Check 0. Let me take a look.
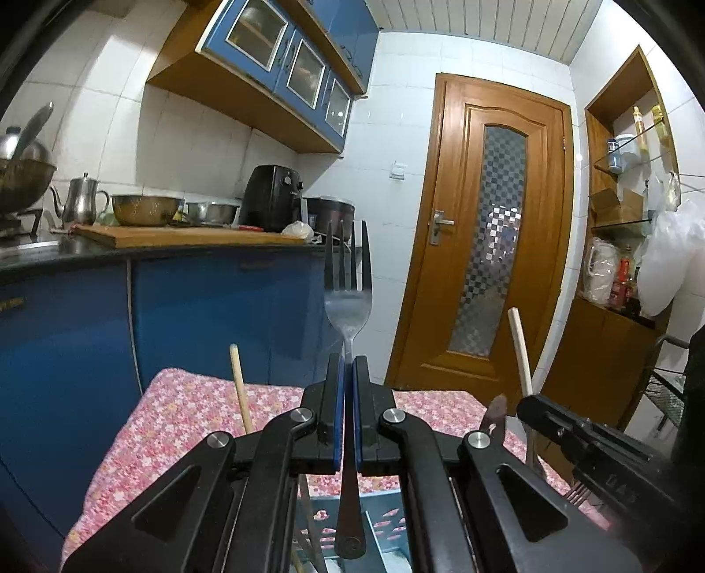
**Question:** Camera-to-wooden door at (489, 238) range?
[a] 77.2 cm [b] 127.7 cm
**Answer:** b

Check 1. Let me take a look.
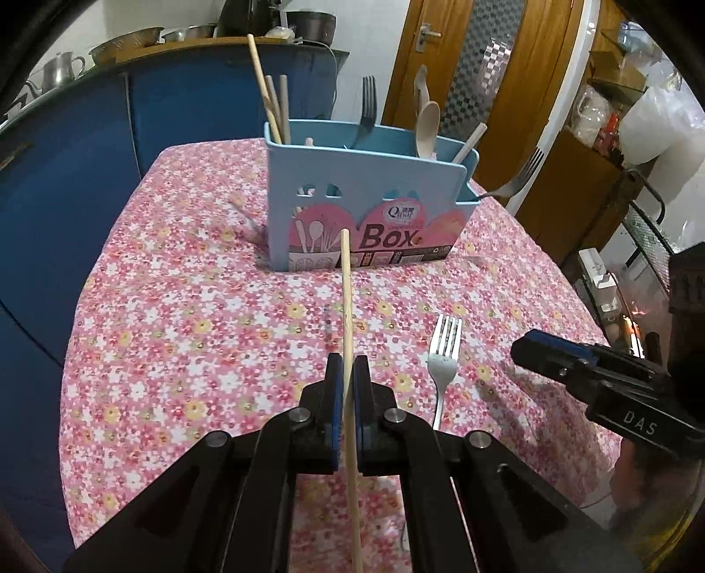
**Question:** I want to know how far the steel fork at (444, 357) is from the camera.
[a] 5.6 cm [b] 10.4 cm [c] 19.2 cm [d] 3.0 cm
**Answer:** c

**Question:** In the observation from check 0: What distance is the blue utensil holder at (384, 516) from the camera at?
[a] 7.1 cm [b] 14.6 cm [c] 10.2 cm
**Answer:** b

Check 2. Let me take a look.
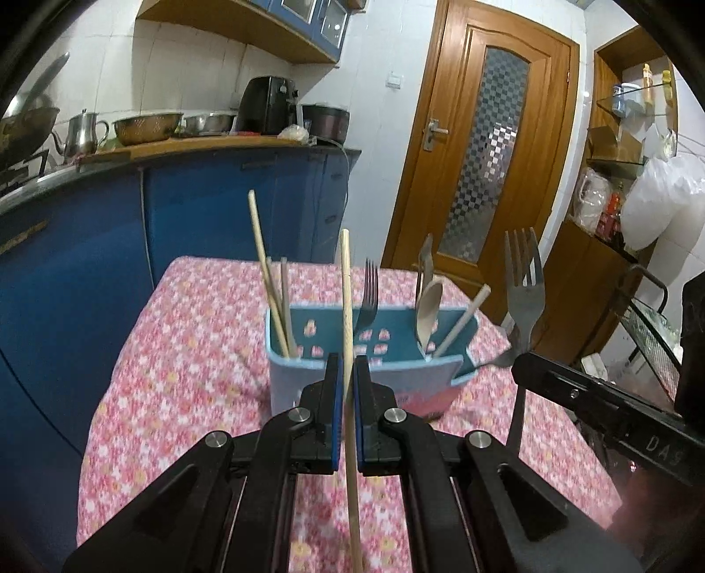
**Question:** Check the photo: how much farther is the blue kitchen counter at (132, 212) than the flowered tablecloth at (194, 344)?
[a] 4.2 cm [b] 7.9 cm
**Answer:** b

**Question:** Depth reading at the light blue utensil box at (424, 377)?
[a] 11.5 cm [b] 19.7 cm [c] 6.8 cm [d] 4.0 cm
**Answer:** b

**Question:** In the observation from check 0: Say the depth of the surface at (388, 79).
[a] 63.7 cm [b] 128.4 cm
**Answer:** b

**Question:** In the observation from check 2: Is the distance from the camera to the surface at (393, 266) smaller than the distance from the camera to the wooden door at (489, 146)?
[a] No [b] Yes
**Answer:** a

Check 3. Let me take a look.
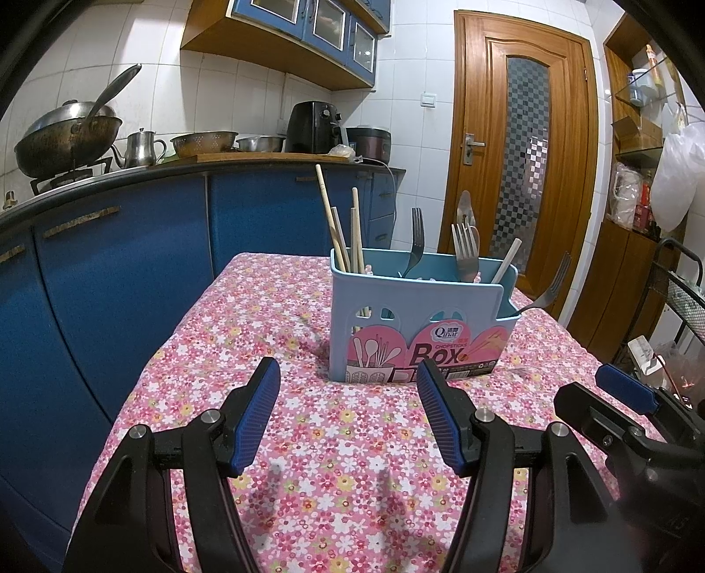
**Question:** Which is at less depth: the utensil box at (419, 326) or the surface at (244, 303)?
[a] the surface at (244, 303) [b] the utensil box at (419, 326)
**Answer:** b

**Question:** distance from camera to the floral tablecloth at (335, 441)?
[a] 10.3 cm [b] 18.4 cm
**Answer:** b

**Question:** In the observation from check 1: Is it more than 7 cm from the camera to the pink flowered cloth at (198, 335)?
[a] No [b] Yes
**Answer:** b

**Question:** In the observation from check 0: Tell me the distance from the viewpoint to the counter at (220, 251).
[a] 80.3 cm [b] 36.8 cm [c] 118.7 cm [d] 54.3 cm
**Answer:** d

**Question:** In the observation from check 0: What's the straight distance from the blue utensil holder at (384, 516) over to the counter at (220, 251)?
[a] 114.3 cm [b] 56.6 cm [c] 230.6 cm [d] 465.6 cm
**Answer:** b

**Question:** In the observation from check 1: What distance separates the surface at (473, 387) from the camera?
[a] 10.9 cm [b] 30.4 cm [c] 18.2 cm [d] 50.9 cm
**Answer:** c

